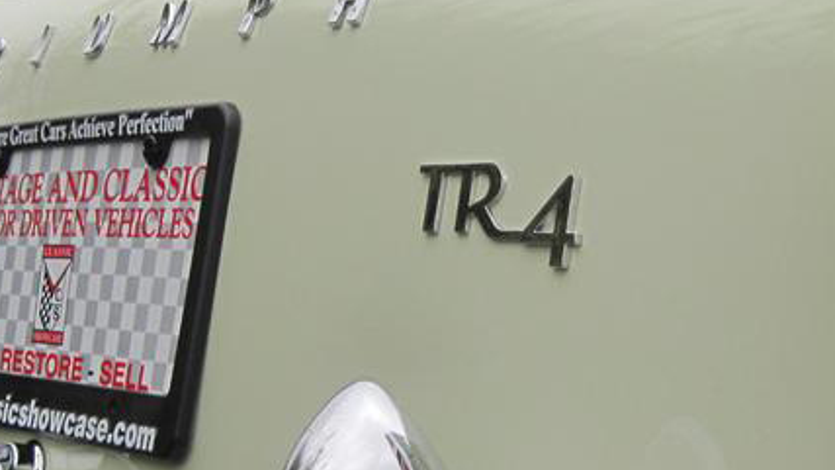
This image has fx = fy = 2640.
Distance (the tr 4 badge at <483, 202>, the surface at <200, 102>) ... 0.191 meters
camera depth of the surface at <796, 126> ... 0.906 meters
depth to the tr 4 badge ... 1.004 meters
d(the surface at <796, 126>, the license plate at <79, 279>) ... 0.407 meters
the license plate z distance from camera ... 1.189 meters
measured depth of the surface at <204, 451> ... 1.106 meters
direct distance the surface at <204, 451>–the surface at <347, 235> ... 0.117 meters
